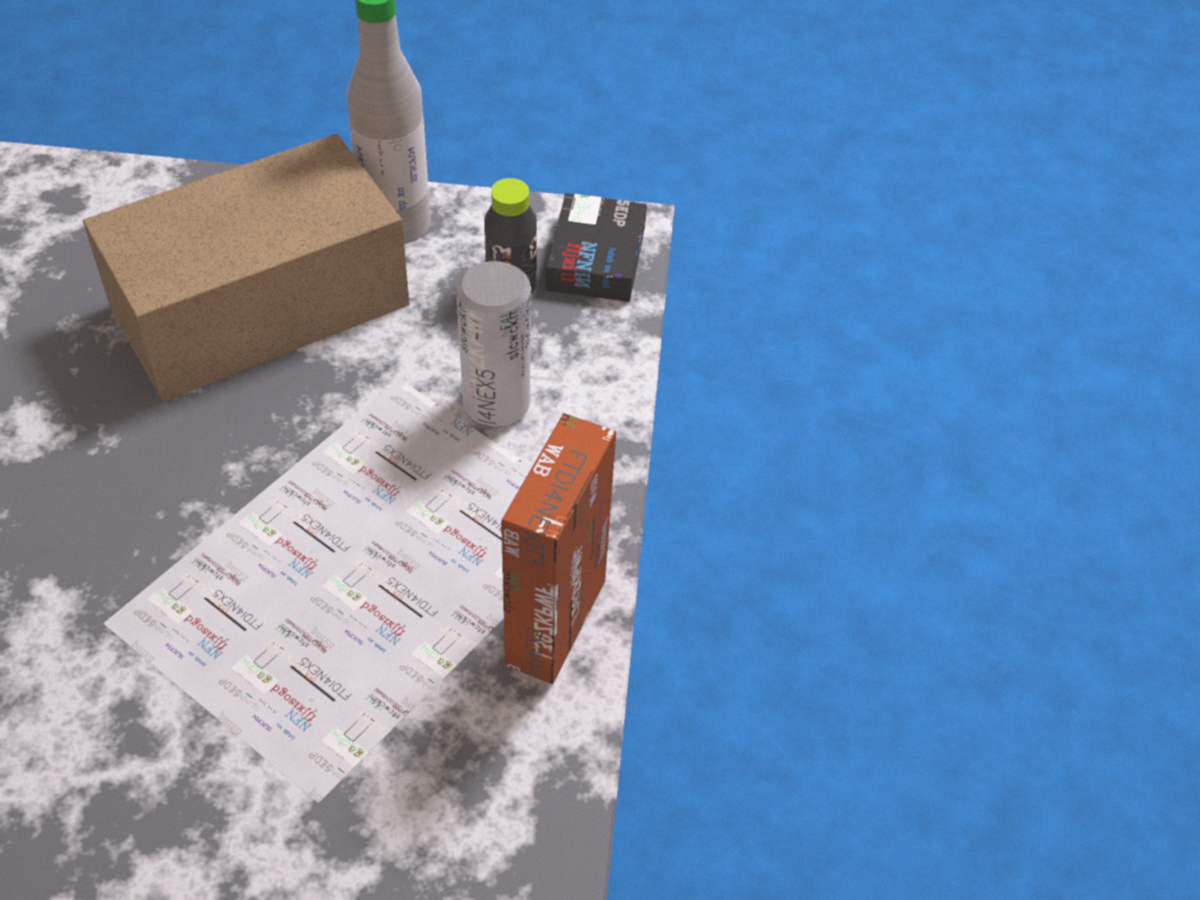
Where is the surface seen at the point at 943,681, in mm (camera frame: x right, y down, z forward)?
(470, 317, 2012)

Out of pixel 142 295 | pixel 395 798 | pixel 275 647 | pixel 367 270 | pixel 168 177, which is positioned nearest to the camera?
pixel 395 798

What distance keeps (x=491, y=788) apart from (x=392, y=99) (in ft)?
1.775

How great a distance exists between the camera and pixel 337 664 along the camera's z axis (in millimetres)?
1008

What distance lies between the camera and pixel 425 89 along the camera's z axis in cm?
276.8

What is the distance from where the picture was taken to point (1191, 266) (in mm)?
2544

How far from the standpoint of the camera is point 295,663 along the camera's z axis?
1.007m

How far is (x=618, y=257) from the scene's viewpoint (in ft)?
4.024

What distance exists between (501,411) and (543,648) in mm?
225

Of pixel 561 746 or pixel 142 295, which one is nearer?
pixel 561 746

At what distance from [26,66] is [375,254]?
1929mm

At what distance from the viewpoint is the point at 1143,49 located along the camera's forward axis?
2931mm

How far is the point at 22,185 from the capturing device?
1.296 m

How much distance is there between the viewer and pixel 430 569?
1059 millimetres

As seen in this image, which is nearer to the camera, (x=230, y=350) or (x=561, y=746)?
(x=561, y=746)

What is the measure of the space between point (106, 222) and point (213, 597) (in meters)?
0.314

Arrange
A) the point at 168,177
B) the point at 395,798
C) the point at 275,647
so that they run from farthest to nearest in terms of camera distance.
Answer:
1. the point at 168,177
2. the point at 275,647
3. the point at 395,798

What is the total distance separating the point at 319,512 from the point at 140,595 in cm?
13.9

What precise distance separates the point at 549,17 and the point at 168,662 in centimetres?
217.6

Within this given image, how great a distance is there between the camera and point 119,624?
1021 millimetres

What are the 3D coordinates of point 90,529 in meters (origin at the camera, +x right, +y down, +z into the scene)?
(-0.371, 0.058, 1.070)

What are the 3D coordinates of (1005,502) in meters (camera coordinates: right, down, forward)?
(0.609, 0.079, 2.208)

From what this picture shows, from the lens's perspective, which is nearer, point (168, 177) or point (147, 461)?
point (147, 461)
